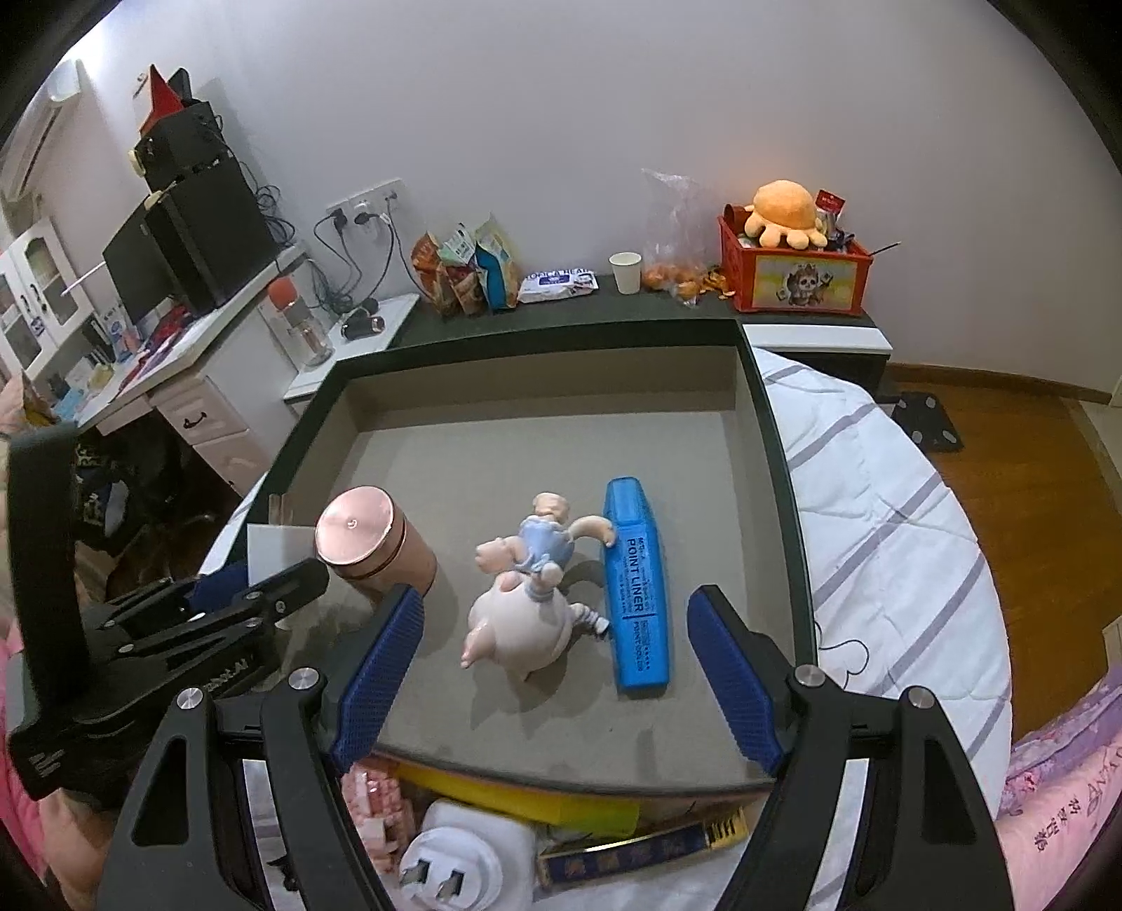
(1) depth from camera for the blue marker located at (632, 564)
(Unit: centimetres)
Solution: In this image, the depth of the blue marker located at (632, 564) is roughly 19.1 cm.
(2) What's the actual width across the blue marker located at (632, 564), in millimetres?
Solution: Width-wise, the blue marker located at (632, 564) comes in at 26 mm.
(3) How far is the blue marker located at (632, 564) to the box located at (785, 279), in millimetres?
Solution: From the blue marker located at (632, 564) to the box located at (785, 279) it is 871 mm.
